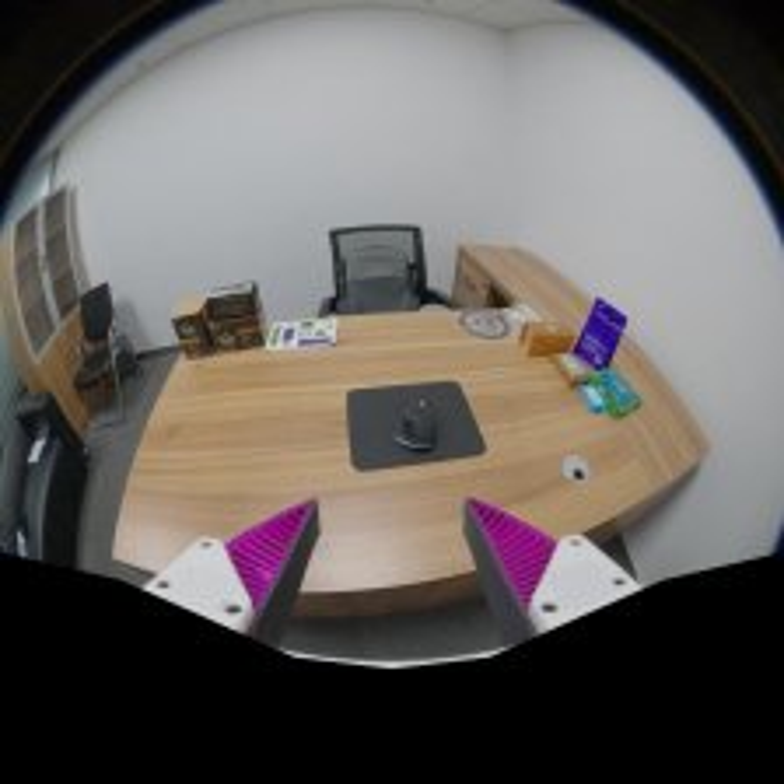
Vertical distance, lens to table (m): 0.469
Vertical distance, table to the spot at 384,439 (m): 0.000
